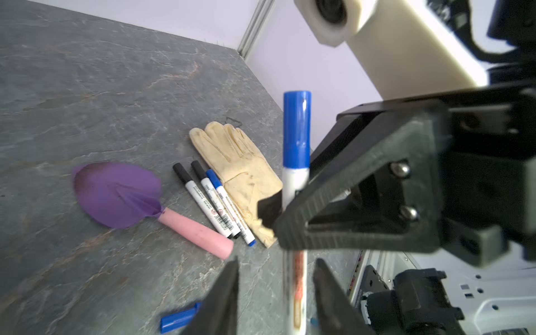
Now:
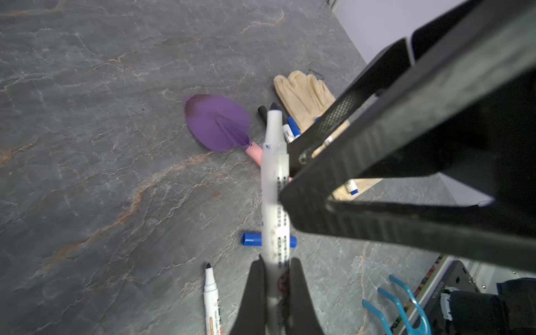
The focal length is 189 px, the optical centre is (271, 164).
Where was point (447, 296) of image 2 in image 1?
[365, 302]
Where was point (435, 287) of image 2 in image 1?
[356, 296]
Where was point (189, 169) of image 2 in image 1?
[80, 258]
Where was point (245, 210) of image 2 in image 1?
[162, 288]
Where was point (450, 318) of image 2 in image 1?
[369, 322]
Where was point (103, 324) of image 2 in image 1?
out of view
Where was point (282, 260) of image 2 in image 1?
moved
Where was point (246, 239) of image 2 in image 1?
[164, 325]
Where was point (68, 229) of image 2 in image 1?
out of view
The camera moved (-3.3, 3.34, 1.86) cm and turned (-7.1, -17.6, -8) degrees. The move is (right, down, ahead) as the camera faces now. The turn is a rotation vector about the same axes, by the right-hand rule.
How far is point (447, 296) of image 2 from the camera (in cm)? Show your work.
In image 1: (365, 302)
Lens distortion: small, but non-square pixels can throw off triangulation
Estimated depth ≈ 30.1 cm
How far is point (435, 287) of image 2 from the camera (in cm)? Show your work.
In image 1: (356, 296)
Lens distortion: small, but non-square pixels can throw off triangulation
Estimated depth ≈ 31.5 cm
